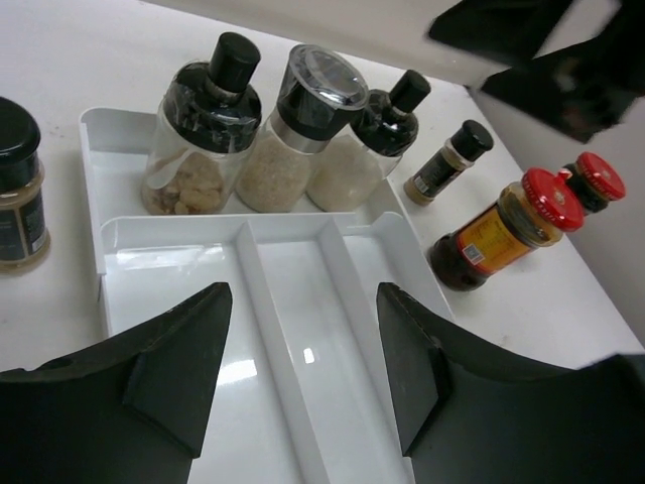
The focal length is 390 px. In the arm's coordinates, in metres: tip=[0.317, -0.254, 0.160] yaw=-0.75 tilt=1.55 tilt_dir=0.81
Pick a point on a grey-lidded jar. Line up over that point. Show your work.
Grey-lidded jar: at (302, 121)
Spot straight below the gripper: (204, 396)
Error right in the picture ≈ 0.011 m
Error up in the picture ≈ 0.155 m
Picture right, in the arm's axes = (cos(yaw), sin(yaw)) = (cos(-0.75), sin(-0.75)) = (0.732, -0.682)
Picture up, in the arm's axes = (-sin(yaw), cos(yaw)) = (0.682, 0.732)
Move = error right · picture right + error up · picture up = 0.011 · (0.732, -0.682) + 0.155 · (0.682, 0.732) = (0.114, 0.106) m
New position = tip + move = (0.317, -0.254) + (0.114, 0.106) = (0.431, -0.148) m
Distance to move = √(0.114² + 0.106²) = 0.156 m
Lined up to begin with (within 0.02 m)? 0.156 ≥ 0.02, so no
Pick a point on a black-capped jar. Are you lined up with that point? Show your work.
Black-capped jar: at (202, 126)
Spot straight below the gripper: (204, 396)
Error right in the picture ≈ -0.050 m
Error up in the picture ≈ 0.117 m
Picture right, in the arm's axes = (cos(yaw), sin(yaw)) = (cos(-0.75), sin(-0.75)) = (0.732, -0.682)
Picture up, in the arm's axes = (-sin(yaw), cos(yaw)) = (0.682, 0.732)
Move = error right · picture right + error up · picture up = -0.050 · (0.732, -0.682) + 0.117 · (0.682, 0.732) = (0.043, 0.120) m
New position = tip + move = (0.317, -0.254) + (0.043, 0.120) = (0.360, -0.134) m
Distance to move = √(0.043² + 0.120²) = 0.127 m
Lined up (within 0.02 m)? 0.127 ≥ 0.02, so no
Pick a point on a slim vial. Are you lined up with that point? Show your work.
Slim vial: at (448, 161)
Spot straight below the gripper: (204, 396)
Error right in the picture ≈ 0.202 m
Error up in the picture ≈ 0.256 m
Picture right, in the arm's axes = (cos(yaw), sin(yaw)) = (cos(-0.75), sin(-0.75)) = (0.732, -0.682)
Picture up, in the arm's axes = (-sin(yaw), cos(yaw)) = (0.682, 0.732)
Move = error right · picture right + error up · picture up = 0.202 · (0.732, -0.682) + 0.256 · (0.682, 0.732) = (0.322, 0.050) m
New position = tip + move = (0.317, -0.254) + (0.322, 0.050) = (0.639, -0.204) m
Distance to move = √(0.322² + 0.050²) = 0.326 m
Lined up (within 0.02 m)? 0.326 ≥ 0.02, so no
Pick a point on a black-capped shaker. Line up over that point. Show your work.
Black-capped shaker: at (375, 136)
Spot straight below the gripper: (204, 396)
Error right in the picture ≈ 0.077 m
Error up in the picture ≈ 0.185 m
Picture right, in the arm's axes = (cos(yaw), sin(yaw)) = (cos(-0.75), sin(-0.75)) = (0.732, -0.682)
Picture up, in the arm's axes = (-sin(yaw), cos(yaw)) = (0.682, 0.732)
Move = error right · picture right + error up · picture up = 0.077 · (0.732, -0.682) + 0.185 · (0.682, 0.732) = (0.183, 0.083) m
New position = tip + move = (0.317, -0.254) + (0.183, 0.083) = (0.500, -0.171) m
Distance to move = √(0.183² + 0.083²) = 0.201 m
Lined up to begin with (within 0.02 m)? 0.201 ≥ 0.02, so no
